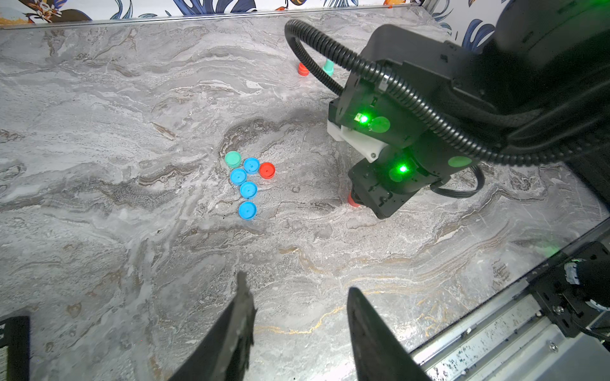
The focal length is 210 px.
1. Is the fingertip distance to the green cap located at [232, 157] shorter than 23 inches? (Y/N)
Y
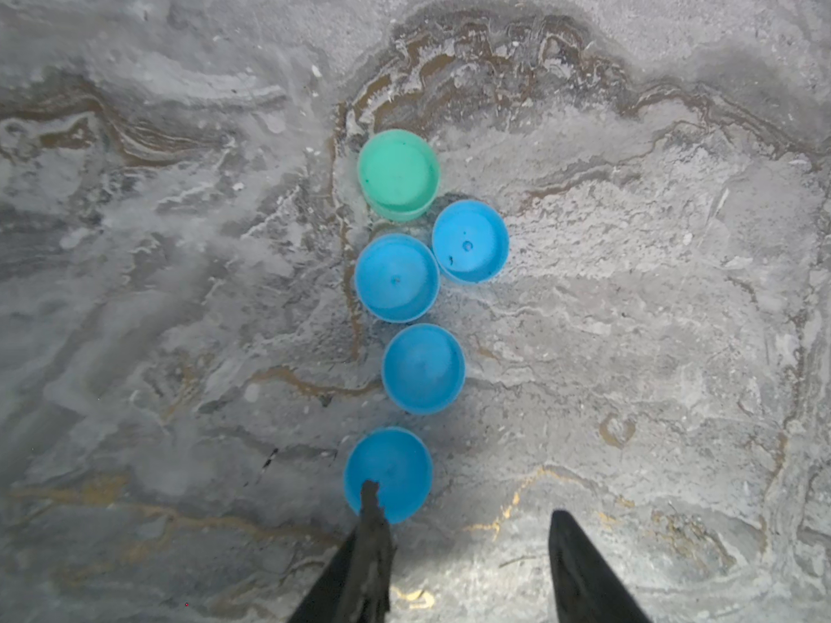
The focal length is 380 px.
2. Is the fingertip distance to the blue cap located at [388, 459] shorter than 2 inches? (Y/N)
Y
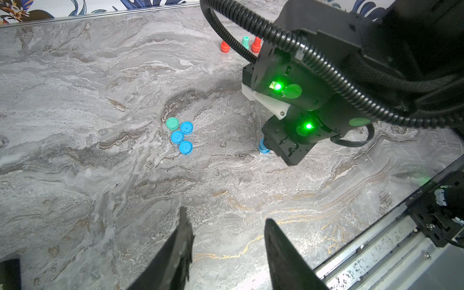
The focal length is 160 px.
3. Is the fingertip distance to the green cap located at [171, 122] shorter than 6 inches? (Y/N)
N
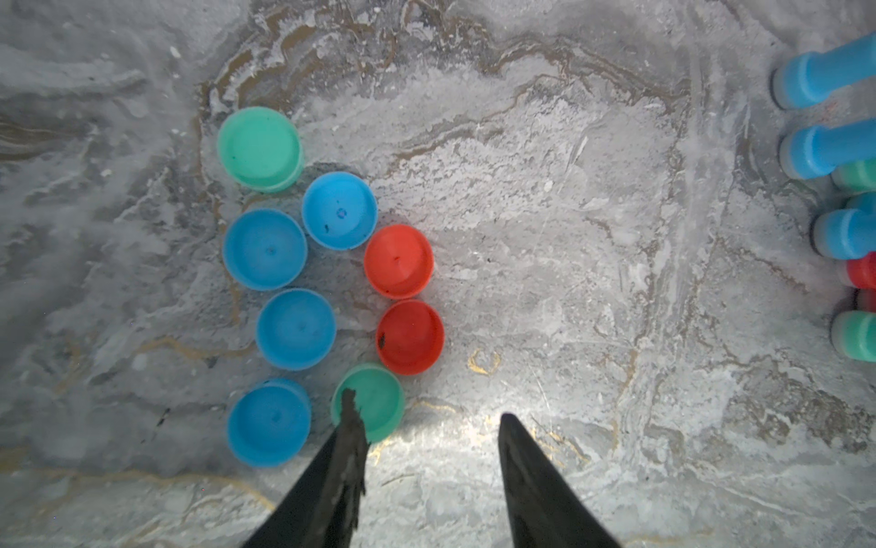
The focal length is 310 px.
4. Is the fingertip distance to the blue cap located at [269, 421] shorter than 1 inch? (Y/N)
N
